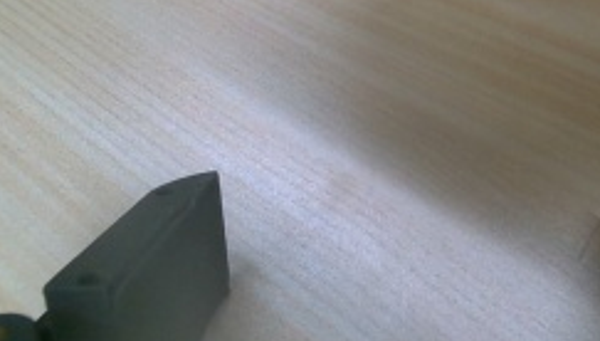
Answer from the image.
Is the spot at pixel (262, 43) set back farther from the camera than the spot at pixel (356, 164)? (Y/N)
=> Y
Now find how far the spot at pixel (262, 43) is from the spot at pixel (53, 58). Round it. Say it as you would aloud.
=> five centimetres
how far apart the spot at pixel (356, 164) and the spot at pixel (512, 221)
Round it. Say it as you would aloud.
=> three centimetres
Depth reading at the spot at pixel (512, 221)? Round it. Say it as you would aloud.
=> ten centimetres
Find the distance between the spot at pixel (391, 260) and the camera. Round it. Say it as you would aloud.
=> ten centimetres
Looking at this photo, what's the depth of the spot at pixel (586, 193)? Round it. Say it as you would aloud.
=> ten centimetres
